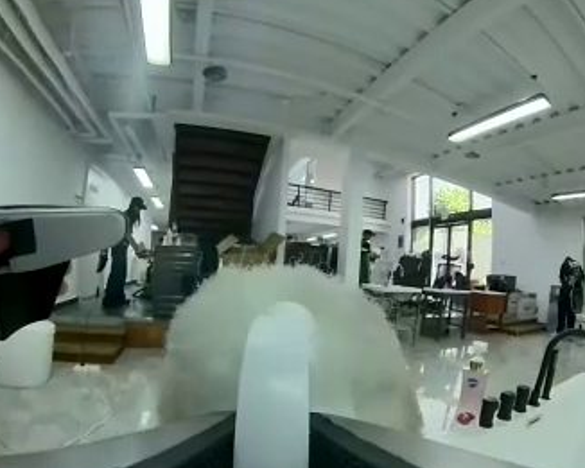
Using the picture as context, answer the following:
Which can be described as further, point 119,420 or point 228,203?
point 228,203

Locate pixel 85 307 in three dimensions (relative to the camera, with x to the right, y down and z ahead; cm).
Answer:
(-285.5, 91.7, 305.9)

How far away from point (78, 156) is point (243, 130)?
243.5 centimetres

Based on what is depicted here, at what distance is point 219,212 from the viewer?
4834mm

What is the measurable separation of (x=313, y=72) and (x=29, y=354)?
3564 mm

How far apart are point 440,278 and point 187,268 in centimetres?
451.6

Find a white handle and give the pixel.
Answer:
(270,422)

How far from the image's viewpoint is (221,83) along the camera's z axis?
284.7 cm

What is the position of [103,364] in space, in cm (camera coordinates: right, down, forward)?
(-178.1, 116.8, 200.7)

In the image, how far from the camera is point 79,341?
222.5 centimetres

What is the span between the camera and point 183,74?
265.2 centimetres

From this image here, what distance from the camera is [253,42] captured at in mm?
2246

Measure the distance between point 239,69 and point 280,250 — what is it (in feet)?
6.896

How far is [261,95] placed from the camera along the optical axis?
310.1 cm

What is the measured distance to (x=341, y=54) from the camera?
7.770 feet

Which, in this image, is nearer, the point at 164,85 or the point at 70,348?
the point at 70,348

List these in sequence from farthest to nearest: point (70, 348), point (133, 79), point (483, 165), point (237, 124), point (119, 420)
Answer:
1. point (483, 165)
2. point (237, 124)
3. point (133, 79)
4. point (70, 348)
5. point (119, 420)

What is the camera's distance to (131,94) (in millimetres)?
2881
